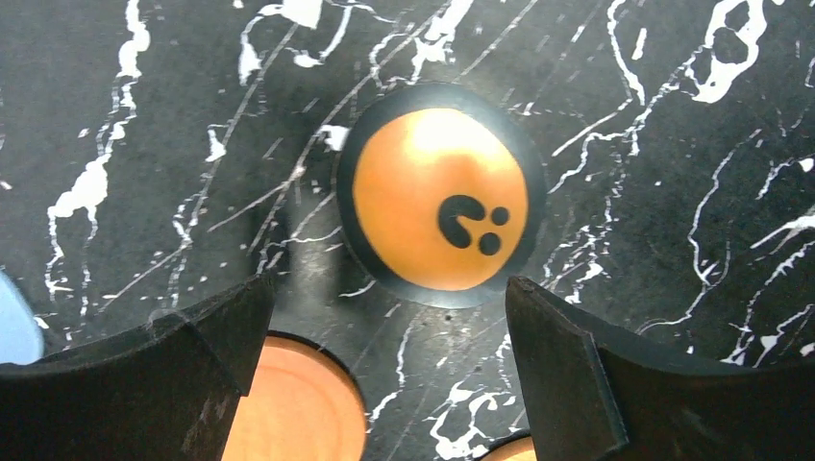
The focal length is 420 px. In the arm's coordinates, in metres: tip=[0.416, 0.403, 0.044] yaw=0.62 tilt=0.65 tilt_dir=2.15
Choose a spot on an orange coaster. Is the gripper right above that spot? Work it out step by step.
Orange coaster: pixel (298, 423)
Spot straight below the gripper: (386, 265)
Error right in the image ≈ -0.040 m
Error up in the image ≈ -0.071 m
Image right, in the arm's axes = (cos(yaw), sin(yaw)) = (cos(0.62), sin(0.62)) = (0.814, 0.581)
Image up, in the arm's axes = (-sin(yaw), cos(yaw)) = (-0.581, 0.814)
Move = error right * image right + error up * image up = -0.040 * (0.814, 0.581) + (-0.071) * (-0.581, 0.814) = (0.009, -0.081) m
Target = tip + move = (0.416, 0.403) + (0.009, -0.081) = (0.425, 0.322) m
Distance to move = sqrt(0.009^2 + (-0.081)^2) = 0.081 m
Lined up (within 0.02 m)? 0.081 >= 0.02, so no
